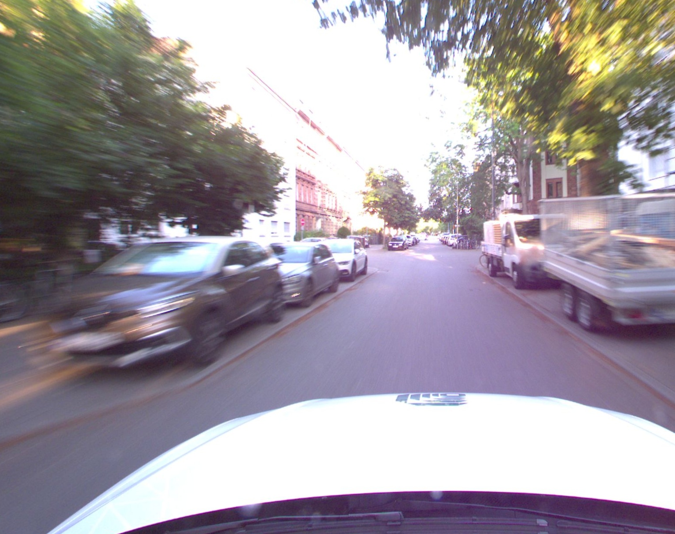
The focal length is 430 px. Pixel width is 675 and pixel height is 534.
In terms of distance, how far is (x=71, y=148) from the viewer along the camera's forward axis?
9.56 metres

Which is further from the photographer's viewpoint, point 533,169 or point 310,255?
point 533,169

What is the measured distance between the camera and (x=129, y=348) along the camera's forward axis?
5.29 metres

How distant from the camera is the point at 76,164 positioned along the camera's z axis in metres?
9.68

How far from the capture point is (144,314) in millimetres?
5117

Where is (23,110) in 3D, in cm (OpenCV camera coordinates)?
(-447, -231, 719)

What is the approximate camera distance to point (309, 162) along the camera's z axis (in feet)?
175

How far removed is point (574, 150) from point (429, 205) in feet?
212

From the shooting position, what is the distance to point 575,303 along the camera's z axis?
665 cm

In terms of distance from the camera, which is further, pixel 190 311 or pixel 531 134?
pixel 531 134

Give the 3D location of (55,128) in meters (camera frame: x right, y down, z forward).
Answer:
(-5.18, -2.64, 9.19)

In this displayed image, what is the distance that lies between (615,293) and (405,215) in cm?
5703

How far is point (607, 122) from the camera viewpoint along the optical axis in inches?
293

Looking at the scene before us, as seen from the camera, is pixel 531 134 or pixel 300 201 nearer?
pixel 531 134

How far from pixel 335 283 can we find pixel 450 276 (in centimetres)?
545

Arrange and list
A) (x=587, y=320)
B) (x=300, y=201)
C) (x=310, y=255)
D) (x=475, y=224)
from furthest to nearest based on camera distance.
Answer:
1. (x=475, y=224)
2. (x=300, y=201)
3. (x=310, y=255)
4. (x=587, y=320)

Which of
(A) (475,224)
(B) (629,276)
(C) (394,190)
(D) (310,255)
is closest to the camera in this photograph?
(B) (629,276)

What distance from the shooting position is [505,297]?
33.1ft

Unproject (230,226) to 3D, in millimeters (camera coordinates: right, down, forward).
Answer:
(-3989, -1647, 18027)

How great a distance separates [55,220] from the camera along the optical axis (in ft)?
34.9

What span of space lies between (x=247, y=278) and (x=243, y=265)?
0.29 m

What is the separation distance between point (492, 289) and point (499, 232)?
9.28 ft

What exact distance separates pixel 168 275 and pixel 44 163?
259 inches
